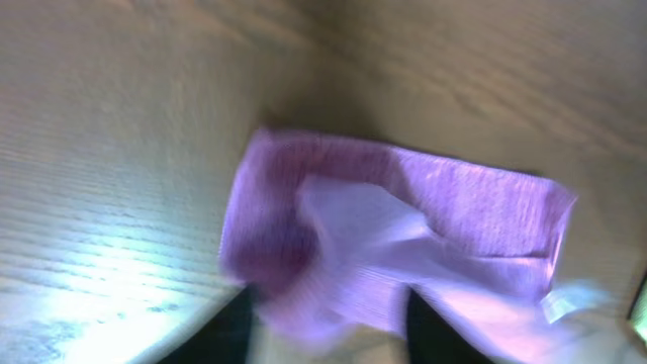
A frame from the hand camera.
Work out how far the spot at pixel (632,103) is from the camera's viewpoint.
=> 343 mm
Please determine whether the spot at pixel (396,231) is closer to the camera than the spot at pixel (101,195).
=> nope
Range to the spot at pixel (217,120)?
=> 218 mm
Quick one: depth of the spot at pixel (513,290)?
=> 298 mm
